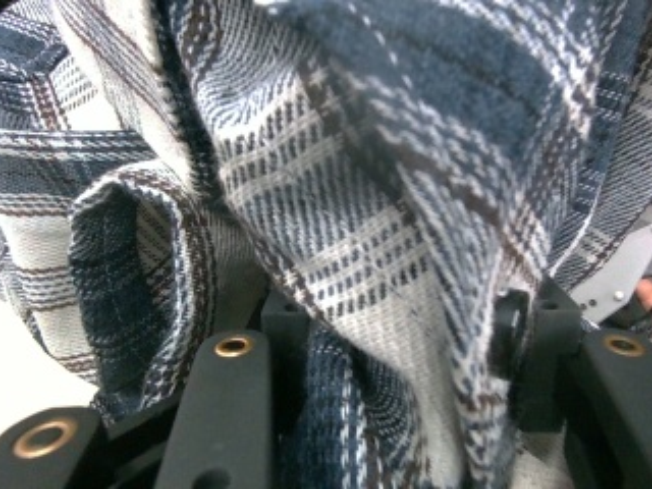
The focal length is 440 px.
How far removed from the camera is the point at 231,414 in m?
0.058

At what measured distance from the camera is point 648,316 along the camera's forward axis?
1.010ft

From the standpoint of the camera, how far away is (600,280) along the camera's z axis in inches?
11.78

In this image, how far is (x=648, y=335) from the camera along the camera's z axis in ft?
1.025

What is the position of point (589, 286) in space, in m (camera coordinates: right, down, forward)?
(0.189, 0.030, 0.302)

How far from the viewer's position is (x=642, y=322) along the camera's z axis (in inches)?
12.03

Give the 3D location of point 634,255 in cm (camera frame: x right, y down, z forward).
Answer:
(22.0, 0.8, 29.7)

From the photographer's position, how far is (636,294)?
312 millimetres

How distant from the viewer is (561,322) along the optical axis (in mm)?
71

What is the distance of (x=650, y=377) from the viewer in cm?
6.0

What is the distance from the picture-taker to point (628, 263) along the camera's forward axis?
29.6 centimetres

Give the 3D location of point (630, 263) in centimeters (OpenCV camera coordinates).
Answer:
(21.6, 1.4, 29.5)
